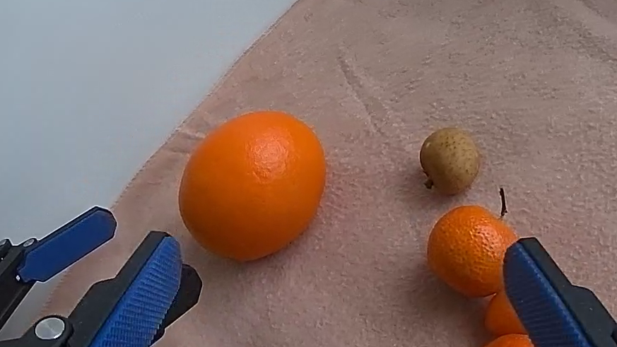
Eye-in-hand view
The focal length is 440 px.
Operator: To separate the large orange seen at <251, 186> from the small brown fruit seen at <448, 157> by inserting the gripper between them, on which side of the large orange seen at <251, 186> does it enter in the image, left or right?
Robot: right
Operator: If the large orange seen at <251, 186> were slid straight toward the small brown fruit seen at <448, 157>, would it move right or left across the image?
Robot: right
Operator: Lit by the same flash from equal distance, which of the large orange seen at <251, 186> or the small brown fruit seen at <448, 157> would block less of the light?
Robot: the small brown fruit
